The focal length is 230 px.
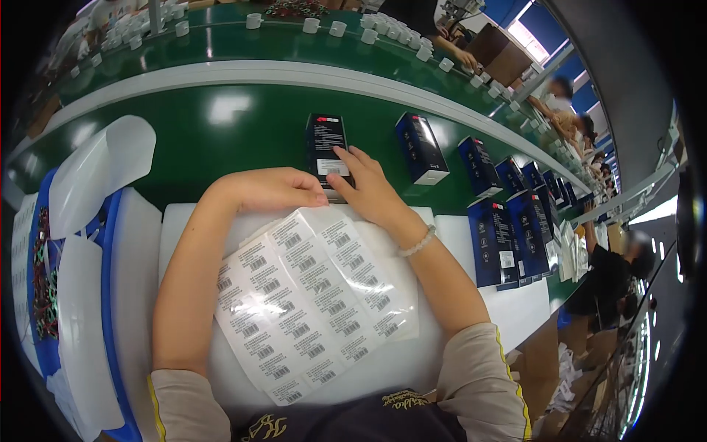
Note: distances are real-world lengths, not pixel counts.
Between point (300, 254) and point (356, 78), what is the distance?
506mm

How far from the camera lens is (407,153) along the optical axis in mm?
484

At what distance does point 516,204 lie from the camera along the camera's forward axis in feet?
1.191

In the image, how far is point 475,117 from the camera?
72.3 centimetres

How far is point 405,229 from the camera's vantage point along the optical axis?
292 mm

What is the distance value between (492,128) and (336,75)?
682mm

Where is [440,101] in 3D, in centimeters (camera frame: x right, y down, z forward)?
(31.0, -41.1, 63.7)

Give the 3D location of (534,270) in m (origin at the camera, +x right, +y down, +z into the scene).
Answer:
(0.363, 0.090, 0.326)

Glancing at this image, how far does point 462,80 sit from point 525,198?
0.891 meters

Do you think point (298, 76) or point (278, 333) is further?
point (298, 76)

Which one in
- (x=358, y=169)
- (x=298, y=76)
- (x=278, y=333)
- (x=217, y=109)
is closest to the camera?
(x=278, y=333)

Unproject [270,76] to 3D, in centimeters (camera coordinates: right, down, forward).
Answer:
(-19.5, -37.0, 45.9)

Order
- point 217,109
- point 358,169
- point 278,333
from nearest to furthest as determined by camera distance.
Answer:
point 278,333, point 358,169, point 217,109

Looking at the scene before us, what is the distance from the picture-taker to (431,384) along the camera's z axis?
10.83 inches

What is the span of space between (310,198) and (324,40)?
2.596ft

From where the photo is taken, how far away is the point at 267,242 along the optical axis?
0.874 ft

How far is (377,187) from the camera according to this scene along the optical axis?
0.313 metres

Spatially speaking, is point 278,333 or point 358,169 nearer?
point 278,333

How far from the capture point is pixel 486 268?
1.166ft

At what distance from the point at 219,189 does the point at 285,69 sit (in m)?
0.441

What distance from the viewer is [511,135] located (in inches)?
31.21

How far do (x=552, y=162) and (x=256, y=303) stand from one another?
164.2 centimetres
